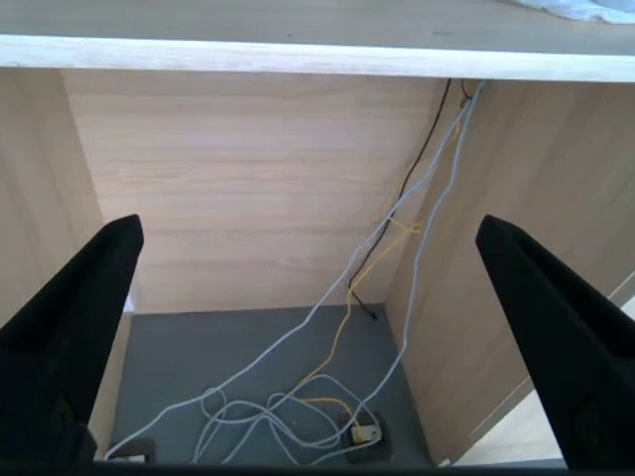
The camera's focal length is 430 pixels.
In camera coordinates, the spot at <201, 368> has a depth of 106.8 centimetres.
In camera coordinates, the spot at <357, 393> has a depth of 109.9 centimetres.
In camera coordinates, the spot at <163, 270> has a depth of 104.0 centimetres.
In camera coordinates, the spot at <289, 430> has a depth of 101.5 centimetres.
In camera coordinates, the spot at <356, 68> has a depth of 29.3 centimetres.
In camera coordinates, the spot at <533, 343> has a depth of 10.6 centimetres.
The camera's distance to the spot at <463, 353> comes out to 90.5 centimetres.
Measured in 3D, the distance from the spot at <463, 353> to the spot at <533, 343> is 86.1 centimetres.
